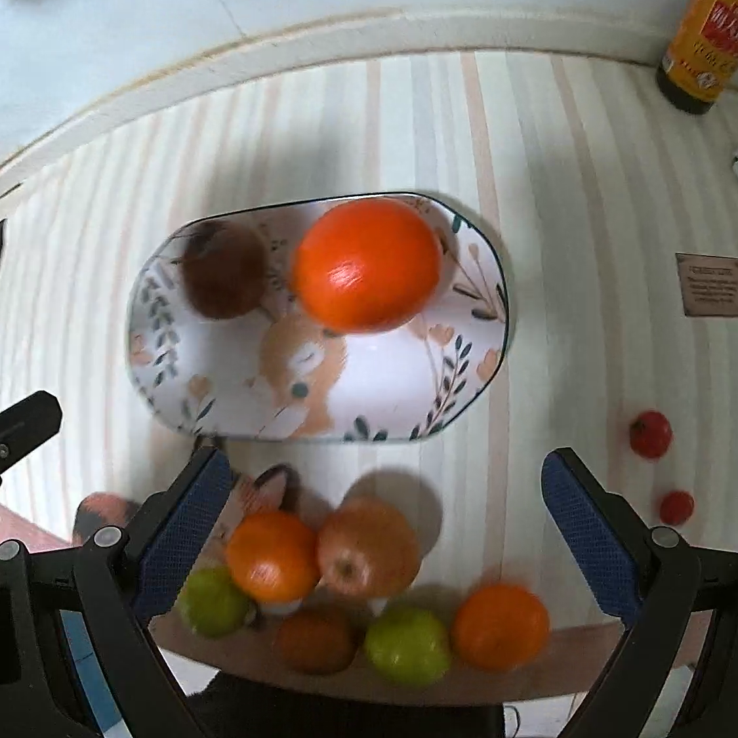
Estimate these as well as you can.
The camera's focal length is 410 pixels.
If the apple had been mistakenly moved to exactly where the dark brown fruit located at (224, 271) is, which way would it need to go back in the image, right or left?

right

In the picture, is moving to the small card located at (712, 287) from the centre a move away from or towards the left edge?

away from

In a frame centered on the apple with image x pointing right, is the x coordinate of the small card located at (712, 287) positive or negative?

positive

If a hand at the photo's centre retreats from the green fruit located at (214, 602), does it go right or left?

right

